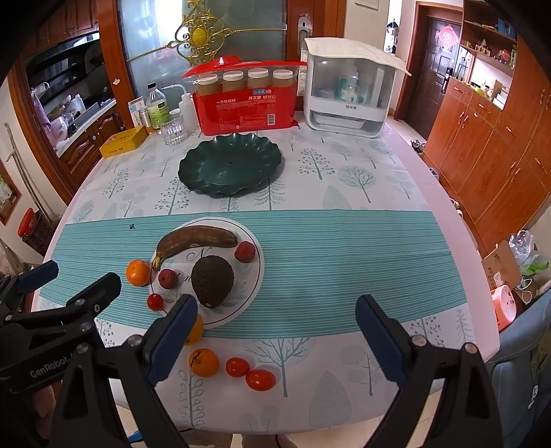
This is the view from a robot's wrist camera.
**Question:** From the camera, how far is pixel (320,89), in cm? Return JSON.
**Answer:** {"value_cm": 47.1}

**Question:** Tell me how far into the scene pixel (229,276) sits, measured from the camera. In cm, please. Return JSON.
**Answer:** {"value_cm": 27.3}

**Question:** Work out how far pixel (320,89) is from pixel (229,276). In cm, please. Return JSON.
**Answer:** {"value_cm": 53.7}

**Question:** What's the range from the camera to pixel (271,374), in cm? Return JSON.
**Answer:** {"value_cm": 22.0}

**Question:** What's the distance from my viewpoint to pixel (254,100), in cm? Return JSON.
**Answer:** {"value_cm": 48.4}

